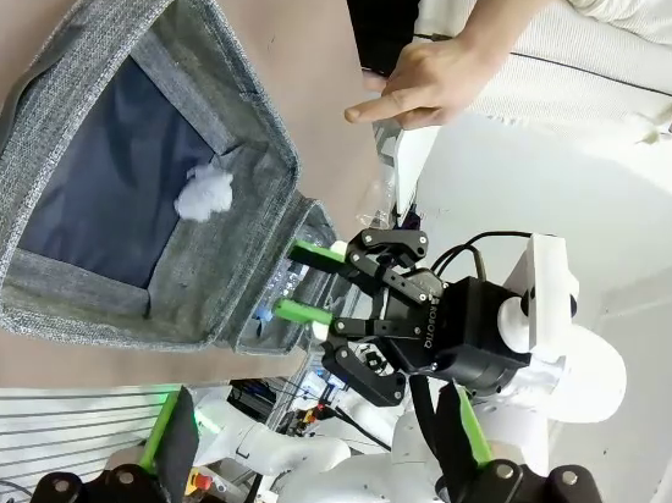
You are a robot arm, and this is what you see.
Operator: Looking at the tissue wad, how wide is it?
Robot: Around 5.3 centimeters
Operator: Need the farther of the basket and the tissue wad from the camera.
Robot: The tissue wad
